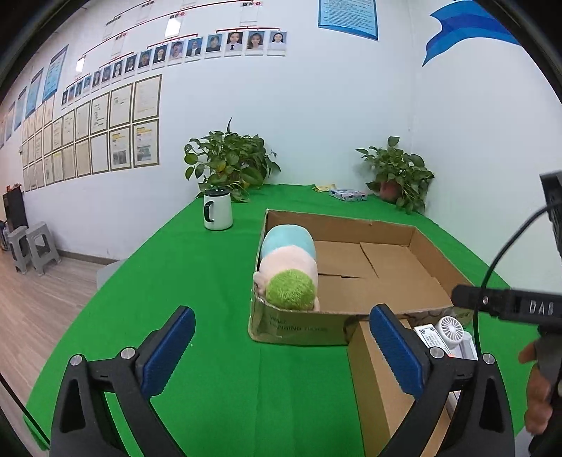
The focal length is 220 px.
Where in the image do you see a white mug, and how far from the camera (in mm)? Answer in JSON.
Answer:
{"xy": [217, 209], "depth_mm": 681}

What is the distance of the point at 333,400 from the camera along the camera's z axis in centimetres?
23.5

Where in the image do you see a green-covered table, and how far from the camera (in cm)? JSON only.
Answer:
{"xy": [210, 267], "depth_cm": 51.8}

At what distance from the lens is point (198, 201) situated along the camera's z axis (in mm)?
1005

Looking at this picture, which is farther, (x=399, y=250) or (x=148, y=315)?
(x=399, y=250)

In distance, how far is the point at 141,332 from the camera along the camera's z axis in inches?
12.09

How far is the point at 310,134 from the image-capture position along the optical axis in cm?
129.1

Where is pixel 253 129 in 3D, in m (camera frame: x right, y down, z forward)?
(-0.181, -0.747, 1.283)

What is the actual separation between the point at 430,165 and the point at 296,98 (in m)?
0.952

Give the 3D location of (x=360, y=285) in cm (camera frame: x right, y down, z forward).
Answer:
(18.5, 9.8, 47.6)

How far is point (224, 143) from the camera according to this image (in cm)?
115.2

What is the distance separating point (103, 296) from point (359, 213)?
3.449 ft

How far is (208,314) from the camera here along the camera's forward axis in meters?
0.376

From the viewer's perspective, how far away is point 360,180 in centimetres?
143.0

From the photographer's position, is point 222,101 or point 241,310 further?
point 222,101

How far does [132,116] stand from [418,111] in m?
2.135

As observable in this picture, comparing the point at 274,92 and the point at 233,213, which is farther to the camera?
the point at 274,92

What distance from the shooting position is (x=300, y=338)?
32.0 cm

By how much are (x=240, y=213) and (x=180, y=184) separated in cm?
87.5
